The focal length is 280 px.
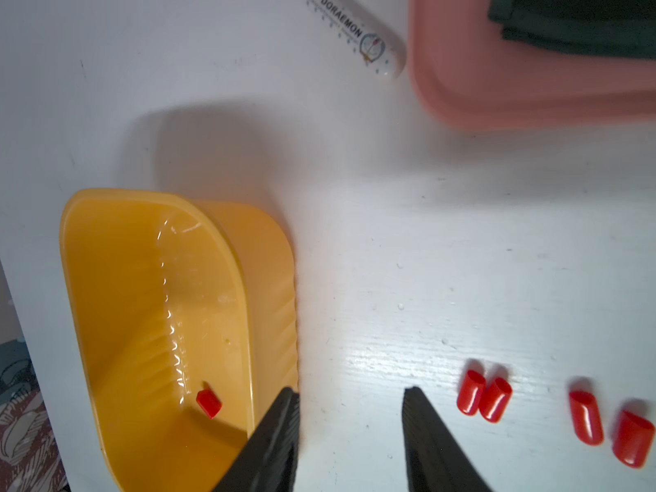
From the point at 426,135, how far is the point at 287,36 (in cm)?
10.6

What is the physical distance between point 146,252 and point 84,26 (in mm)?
196

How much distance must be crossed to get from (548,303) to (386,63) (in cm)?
14.9

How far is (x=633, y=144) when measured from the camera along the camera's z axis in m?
0.113

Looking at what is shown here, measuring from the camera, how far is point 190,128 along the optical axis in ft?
0.731

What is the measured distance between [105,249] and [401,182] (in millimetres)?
213

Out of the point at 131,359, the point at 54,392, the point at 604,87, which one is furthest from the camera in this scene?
the point at 54,392

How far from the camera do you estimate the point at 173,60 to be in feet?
0.716

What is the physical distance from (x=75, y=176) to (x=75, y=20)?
13.3 centimetres

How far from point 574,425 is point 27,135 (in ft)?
1.779

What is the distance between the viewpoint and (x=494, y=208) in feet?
0.463

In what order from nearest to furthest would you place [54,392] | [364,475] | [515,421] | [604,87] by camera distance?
[604,87]
[515,421]
[364,475]
[54,392]

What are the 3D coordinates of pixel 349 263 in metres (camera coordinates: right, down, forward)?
(0.015, 0.010, 0.183)

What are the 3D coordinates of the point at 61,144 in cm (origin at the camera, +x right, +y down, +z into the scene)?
(-27.5, -9.9, 30.4)

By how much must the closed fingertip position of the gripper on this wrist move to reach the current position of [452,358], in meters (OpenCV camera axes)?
(0.069, 0.014, 0.070)

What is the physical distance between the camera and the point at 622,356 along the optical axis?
0.421 feet

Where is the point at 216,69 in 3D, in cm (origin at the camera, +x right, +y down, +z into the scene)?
(-7.9, -11.7, 20.2)

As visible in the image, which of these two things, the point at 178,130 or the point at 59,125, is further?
the point at 59,125

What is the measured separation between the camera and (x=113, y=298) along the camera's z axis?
0.735ft

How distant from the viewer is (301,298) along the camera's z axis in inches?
8.07

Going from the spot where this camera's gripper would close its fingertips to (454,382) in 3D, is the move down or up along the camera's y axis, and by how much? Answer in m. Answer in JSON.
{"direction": "down", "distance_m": 0.029}

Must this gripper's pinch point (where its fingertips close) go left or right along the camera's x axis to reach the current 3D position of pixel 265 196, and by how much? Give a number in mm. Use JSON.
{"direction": "left", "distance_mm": 52}

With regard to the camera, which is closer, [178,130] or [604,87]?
[604,87]

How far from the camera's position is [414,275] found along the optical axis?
0.544 feet

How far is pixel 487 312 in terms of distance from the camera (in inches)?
5.98

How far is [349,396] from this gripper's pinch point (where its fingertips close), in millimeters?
120

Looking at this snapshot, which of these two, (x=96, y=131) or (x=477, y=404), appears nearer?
(x=477, y=404)
